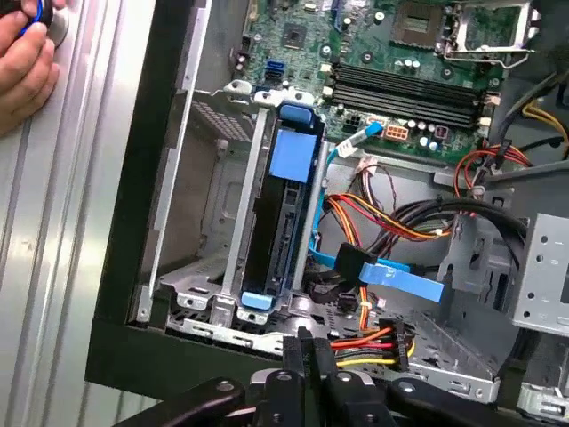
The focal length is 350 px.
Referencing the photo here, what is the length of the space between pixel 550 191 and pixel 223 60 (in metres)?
0.270

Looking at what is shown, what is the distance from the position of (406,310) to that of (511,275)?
0.331 ft

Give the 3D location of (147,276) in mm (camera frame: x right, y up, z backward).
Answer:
(-76, -32, -195)

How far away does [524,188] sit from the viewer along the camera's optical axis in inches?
10.23

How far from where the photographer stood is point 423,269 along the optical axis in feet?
1.131

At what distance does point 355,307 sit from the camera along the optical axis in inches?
11.03

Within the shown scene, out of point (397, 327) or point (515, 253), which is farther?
point (515, 253)

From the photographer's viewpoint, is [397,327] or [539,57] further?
[539,57]

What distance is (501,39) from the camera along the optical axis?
32.7 cm

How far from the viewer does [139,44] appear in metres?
0.365

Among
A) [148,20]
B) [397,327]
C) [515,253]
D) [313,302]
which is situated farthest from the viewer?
[148,20]

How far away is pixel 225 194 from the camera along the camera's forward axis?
1.177ft

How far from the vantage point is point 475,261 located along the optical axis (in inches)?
11.43

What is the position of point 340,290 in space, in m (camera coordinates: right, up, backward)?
(0.045, -0.058, -0.283)

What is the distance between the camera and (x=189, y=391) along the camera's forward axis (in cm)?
10.1

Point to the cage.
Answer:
[214,268]

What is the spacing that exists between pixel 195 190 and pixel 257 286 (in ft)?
0.446

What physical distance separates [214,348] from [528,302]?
0.169 meters
